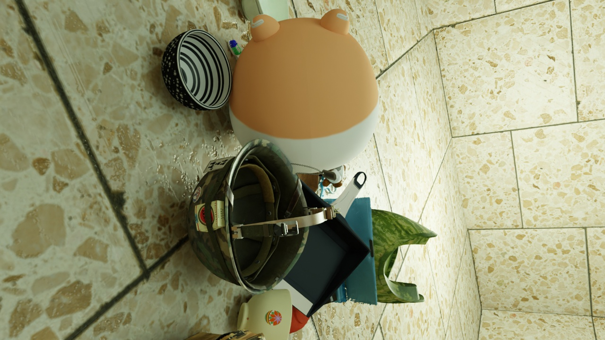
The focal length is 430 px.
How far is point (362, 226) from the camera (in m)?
0.94
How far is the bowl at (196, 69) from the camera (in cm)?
66.8
